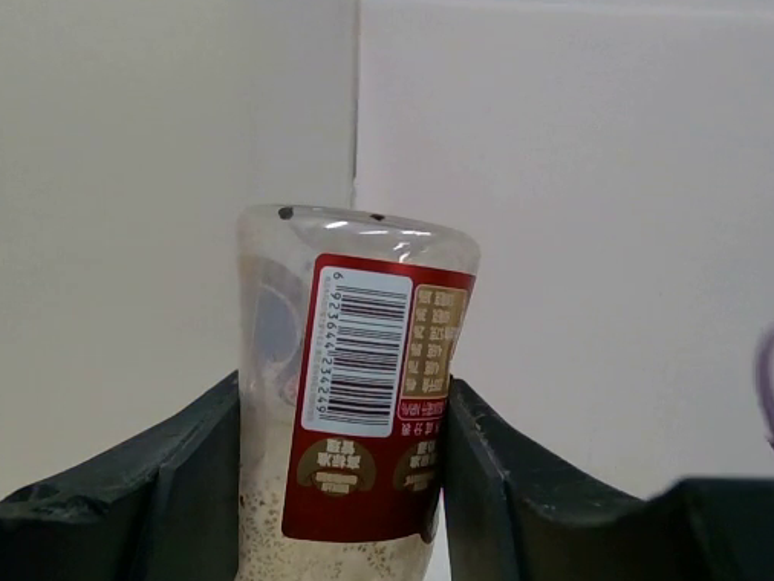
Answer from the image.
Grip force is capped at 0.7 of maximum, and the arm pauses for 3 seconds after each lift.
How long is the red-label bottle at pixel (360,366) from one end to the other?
5.7 cm.
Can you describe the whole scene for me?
Two dark gripper fingers hold a clear plastic bottle upside down, with its dark red label facing the camera. Behind it are plain, pale surfaces, and a bit of something purple shows at the right edge.
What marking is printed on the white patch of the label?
It has a black barcode with a row of digits beside it.
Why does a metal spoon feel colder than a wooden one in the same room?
Metal conducts heat away from your hand faster than wood does.
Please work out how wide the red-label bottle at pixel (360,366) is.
3.0 cm.
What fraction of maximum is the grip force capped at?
The grip force is capped at 0.7 of maximum.
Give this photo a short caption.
Gripper holding an upside-down bottle
